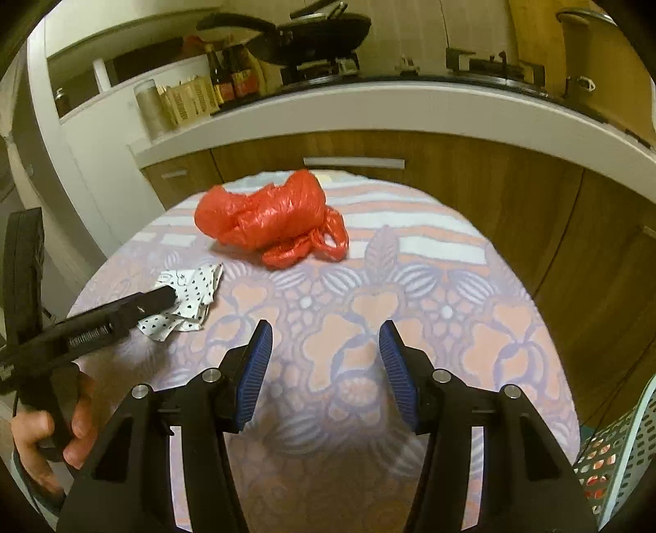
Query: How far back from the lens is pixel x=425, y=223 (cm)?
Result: 19.8 cm
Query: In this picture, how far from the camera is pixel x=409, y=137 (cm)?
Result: 24.8 cm
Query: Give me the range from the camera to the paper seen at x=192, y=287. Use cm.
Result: 19.4 cm
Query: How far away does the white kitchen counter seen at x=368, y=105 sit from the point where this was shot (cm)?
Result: 23.4 cm
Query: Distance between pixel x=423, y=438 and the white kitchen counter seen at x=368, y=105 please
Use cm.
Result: 29.5 cm
